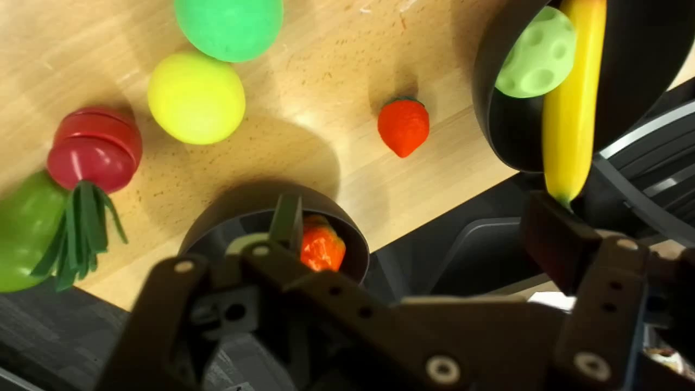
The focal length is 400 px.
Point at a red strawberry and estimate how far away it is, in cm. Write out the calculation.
Location: (403, 128)
Edges: (384, 104), (423, 143)
Apparent span = sqrt((423 - 384)**2 + (143 - 104)**2) = 55 px
True span ~ 4.4 cm
Distance from the camera = focal length * true span / apparent span = 400 * 4.4 / 55 = 32.0 cm
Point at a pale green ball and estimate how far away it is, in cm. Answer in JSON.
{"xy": [540, 56], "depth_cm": 27.2}
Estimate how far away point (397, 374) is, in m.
0.070
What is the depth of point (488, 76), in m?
0.270
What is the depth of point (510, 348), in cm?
8.2
